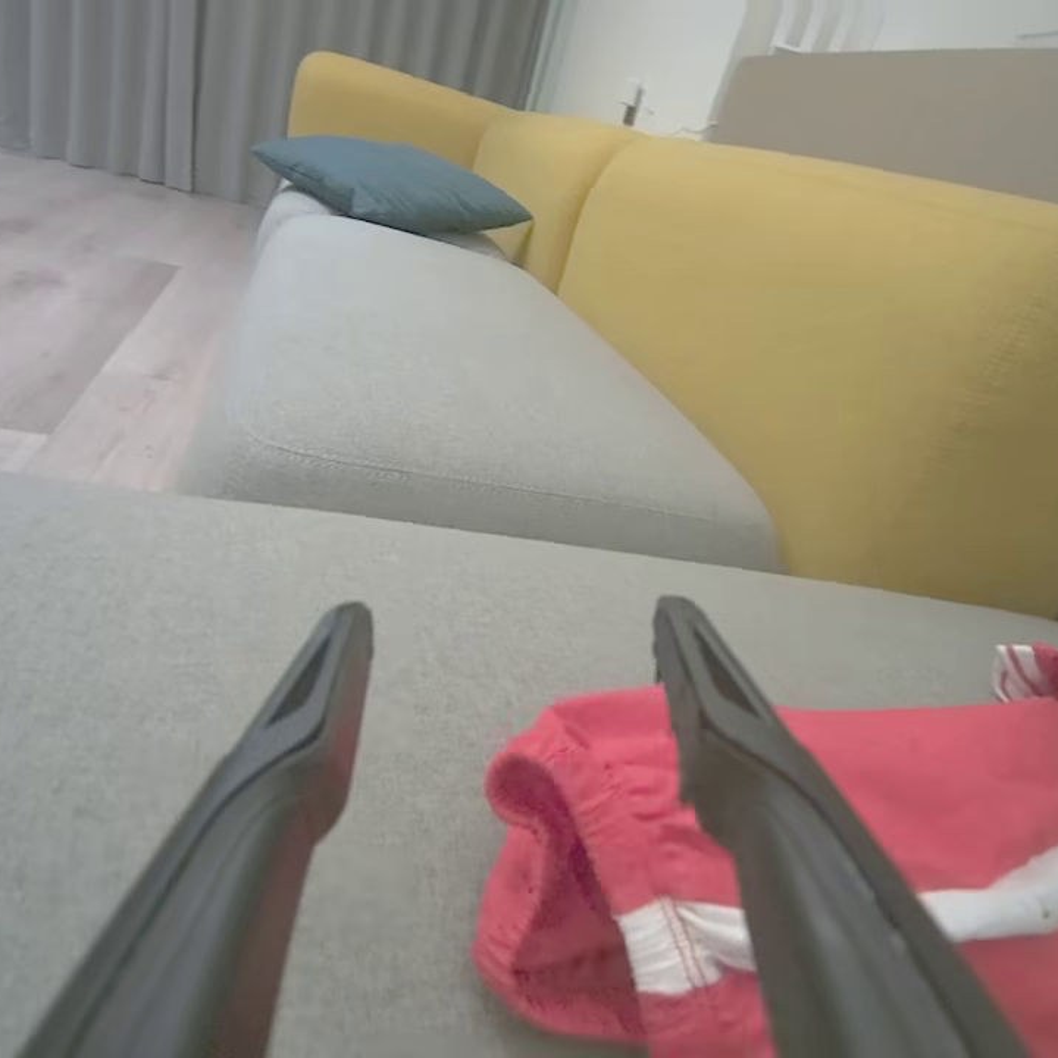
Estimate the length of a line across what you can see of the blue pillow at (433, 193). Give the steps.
True span ≈ 66.9 cm
Opposite edges: (253, 151), (531, 217)
Span in pixels = sqrt((531 - 253)^2 + (217 - 151)^2) = 286 px
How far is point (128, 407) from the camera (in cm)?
125.3
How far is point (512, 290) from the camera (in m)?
1.247
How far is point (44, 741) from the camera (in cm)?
23.0
